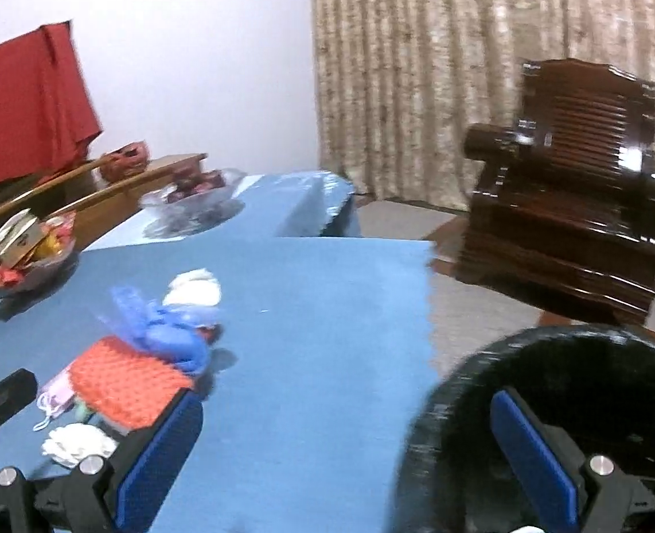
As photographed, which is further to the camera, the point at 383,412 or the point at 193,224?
the point at 193,224

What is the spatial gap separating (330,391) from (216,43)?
221.1 centimetres

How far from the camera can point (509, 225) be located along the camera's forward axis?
113.6cm

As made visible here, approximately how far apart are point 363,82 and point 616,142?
165.2 centimetres

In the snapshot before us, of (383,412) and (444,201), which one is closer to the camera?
(383,412)

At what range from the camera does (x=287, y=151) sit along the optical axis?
2.45m

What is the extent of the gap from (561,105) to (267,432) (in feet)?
5.91

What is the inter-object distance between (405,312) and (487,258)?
0.99m

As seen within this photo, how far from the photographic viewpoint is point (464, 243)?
1.30m

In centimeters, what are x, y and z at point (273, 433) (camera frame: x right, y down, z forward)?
(-4.7, 14.0, 27.2)

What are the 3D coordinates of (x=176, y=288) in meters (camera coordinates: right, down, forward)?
(-0.163, 0.021, 0.355)

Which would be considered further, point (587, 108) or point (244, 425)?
point (587, 108)

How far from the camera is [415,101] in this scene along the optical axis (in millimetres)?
2023

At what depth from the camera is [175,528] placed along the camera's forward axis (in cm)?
19.0

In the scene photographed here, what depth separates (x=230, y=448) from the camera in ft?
0.85

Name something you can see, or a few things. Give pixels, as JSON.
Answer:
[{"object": "black bin", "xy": [642, 397]}]

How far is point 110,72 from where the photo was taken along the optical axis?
1.37m

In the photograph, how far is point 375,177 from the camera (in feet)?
8.01
